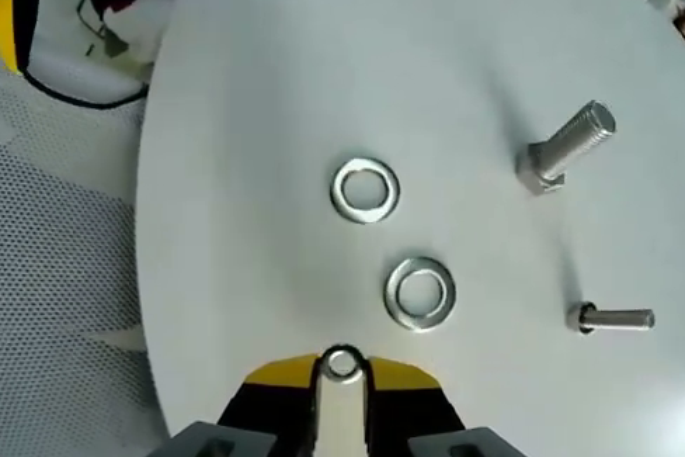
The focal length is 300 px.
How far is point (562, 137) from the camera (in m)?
0.107
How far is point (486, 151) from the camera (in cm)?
15.0
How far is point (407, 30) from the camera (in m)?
0.175
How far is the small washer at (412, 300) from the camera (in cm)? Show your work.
Real size: about 3.5 cm
Edge pixels: (394, 319), (446, 267)
Size in pixels = sqrt((446 - 394)^2 + (319 - 267)^2) = 74 px
Distance = focal length * real size / size in pixels = 300 * 3.5 / 74 = 14.2 cm
